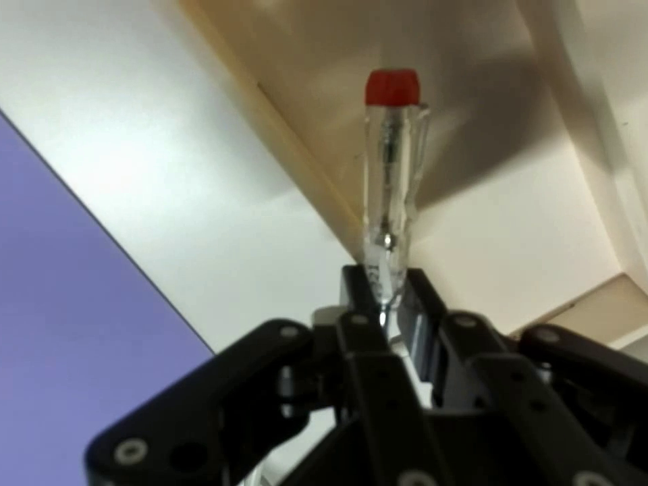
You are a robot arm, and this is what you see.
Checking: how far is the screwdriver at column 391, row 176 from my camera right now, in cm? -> around 15.1 centimetres
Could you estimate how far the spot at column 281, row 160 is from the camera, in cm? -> around 17.8 centimetres
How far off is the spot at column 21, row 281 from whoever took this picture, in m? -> around 0.190 metres
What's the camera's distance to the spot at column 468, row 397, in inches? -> around 4.2 inches
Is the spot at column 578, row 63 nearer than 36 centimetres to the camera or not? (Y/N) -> Y
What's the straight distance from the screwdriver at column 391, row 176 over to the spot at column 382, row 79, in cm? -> around 2.8 centimetres
